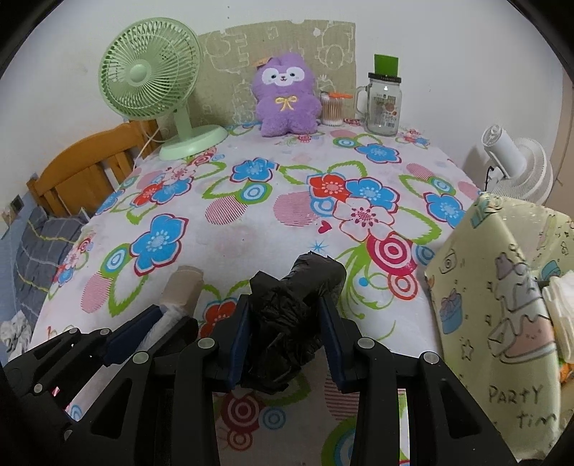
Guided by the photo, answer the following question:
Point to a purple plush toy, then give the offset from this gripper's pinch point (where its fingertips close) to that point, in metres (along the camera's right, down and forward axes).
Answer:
(285, 95), offset (0.000, -0.338, 0.242)

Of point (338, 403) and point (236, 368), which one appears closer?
point (236, 368)

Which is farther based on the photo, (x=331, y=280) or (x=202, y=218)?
(x=202, y=218)

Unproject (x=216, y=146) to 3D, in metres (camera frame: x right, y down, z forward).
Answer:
(-0.147, -0.211, 0.421)

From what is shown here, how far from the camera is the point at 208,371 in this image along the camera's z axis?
0.215ft

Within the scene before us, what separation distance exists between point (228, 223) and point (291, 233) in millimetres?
74

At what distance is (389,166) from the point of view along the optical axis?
0.31m

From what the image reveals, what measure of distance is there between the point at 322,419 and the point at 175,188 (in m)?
0.35

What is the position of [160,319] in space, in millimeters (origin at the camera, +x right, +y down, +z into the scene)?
(-78, 46, 117)

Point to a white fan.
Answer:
[517,169]

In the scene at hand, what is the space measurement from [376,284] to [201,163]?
0.35 meters

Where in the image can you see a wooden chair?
(83, 165)

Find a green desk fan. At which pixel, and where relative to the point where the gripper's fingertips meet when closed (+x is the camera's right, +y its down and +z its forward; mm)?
(154, 86), offset (-227, -313, 129)

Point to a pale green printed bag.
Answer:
(502, 305)

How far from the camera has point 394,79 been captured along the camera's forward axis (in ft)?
1.01

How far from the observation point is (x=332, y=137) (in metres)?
0.40

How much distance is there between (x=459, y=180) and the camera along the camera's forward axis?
28.2cm

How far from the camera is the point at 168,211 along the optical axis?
10.76 inches

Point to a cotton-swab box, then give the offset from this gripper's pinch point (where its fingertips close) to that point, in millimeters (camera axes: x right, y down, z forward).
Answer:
[332, 109], offset (106, -345, 297)

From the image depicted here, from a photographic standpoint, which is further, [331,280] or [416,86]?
[416,86]

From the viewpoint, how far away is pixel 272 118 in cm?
39.4

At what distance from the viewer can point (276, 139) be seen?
40.9 cm

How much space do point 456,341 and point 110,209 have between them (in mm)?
497
